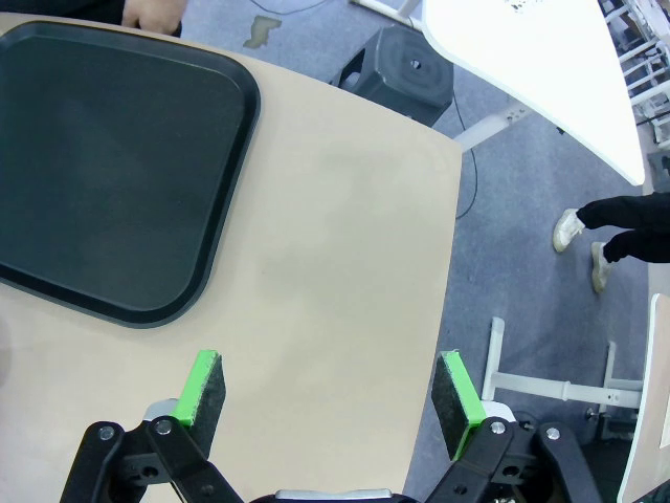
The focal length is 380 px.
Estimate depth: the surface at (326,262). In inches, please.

I'd estimate 13.9 inches.

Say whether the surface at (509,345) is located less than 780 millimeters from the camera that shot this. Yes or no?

no

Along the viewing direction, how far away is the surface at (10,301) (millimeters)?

Estimated at 249 millimeters.

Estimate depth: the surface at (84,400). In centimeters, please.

26.2 centimeters from the camera.

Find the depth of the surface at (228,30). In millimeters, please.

Approximately 1248 millimeters.

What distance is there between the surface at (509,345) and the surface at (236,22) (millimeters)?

I get 1720 millimeters.

